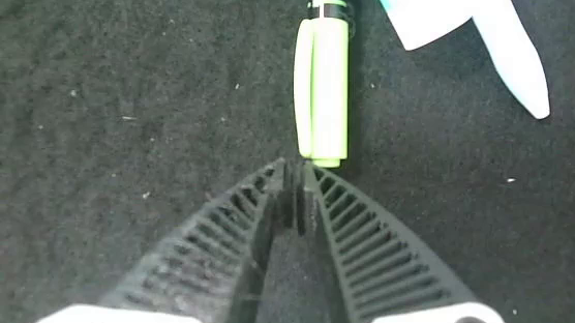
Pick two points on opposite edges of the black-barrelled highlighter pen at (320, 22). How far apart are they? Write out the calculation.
Real size ≈ 1.5 cm
Edge pixels: (300, 22), (351, 23)
Apparent size = √((351 - 300)² + (23 - 22)²) = 51 px
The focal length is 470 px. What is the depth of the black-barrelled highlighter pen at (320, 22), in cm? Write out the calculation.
Depth = focal length × real size / apparent size = 470 × 1.5 / 51 = 13.8 cm
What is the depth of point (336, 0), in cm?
13.4
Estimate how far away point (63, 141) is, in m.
0.145
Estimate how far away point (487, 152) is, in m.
0.136
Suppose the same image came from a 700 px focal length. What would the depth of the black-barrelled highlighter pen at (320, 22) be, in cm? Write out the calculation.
Depth = focal length × real size / apparent size = 700 × 1.5 / 51 = 20.6 cm
